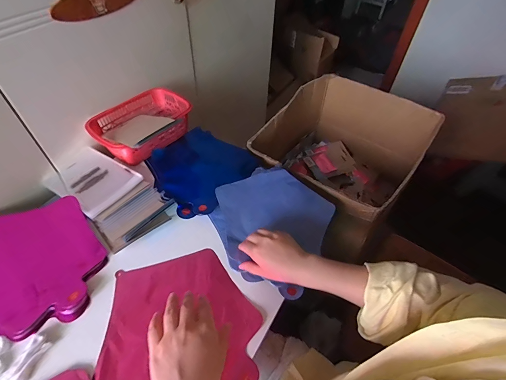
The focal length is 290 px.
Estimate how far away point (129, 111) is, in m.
0.640
